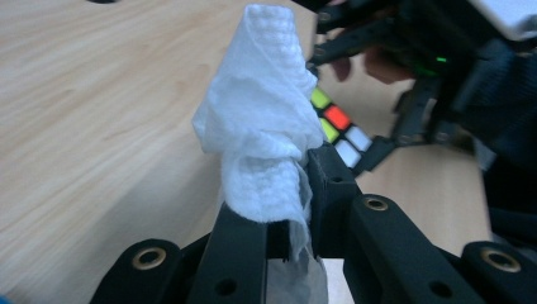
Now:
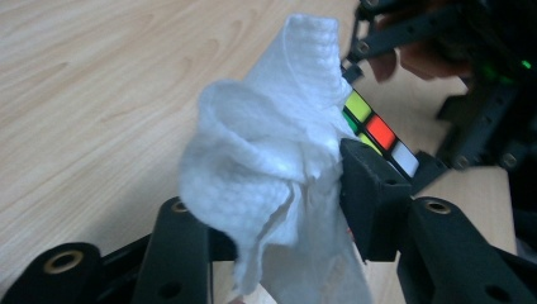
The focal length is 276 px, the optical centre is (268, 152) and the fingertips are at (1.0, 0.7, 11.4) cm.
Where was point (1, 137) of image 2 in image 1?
[16, 156]
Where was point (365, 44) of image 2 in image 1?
[322, 50]
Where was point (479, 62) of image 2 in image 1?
[412, 62]
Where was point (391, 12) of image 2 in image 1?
[343, 26]
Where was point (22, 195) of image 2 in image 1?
[35, 206]
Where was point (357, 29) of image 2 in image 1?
[316, 40]
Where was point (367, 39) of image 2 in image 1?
[324, 46]
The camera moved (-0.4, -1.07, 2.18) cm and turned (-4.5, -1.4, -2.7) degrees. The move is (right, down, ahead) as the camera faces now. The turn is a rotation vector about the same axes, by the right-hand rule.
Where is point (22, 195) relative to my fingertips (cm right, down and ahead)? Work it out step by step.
In image 1: (35, 206)
Lens distortion: small
With the camera's turn undone = (35, 206) rotated by (4.5, 1.4, 2.7) degrees = (47, 172)
Shift in x = 47 - 22 = 25 px
Pixels from centre = 47 - 268 = -221 px
Depth = (focal length × move right - pixels from centre × move ahead) / shift = (276 × (-0.4) - (-221) × 2.18) / 25 = (-110.4 - (-481.78)) / 25 = 371.38 / 25 = 14.9 cm
Right of the camera ≈ -13.5 cm
Down from the camera ≈ 2.4 cm
Offset = (right, down, depth) - fingertips = (-13.5, 2.4, 14.9) - (1.0, 0.7, 11.4) = (-14.5, 1.7, 3.5) cm
Between the fingers? no
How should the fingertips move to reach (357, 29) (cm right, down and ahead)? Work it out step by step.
In image 1: (316, 40)
Lens distortion: too large to triangulate
Depth ≈ 14.3 cm
Right of the camera = (x - centre x) × depth / focal length = (357 - 268) × 14.3 / 276 = 4.6 cm
Down from the camera = (y - centre y) × depth / focal length = (29 - 152) × 14.3 / 276 = -6.4 cm
Offset = (right, down, depth) - fingertips = (4.6, -6.4, 14.3) - (1.0, 0.7, 11.4) = (3.6, -7.1, 2.9) cm
Between the fingers? no
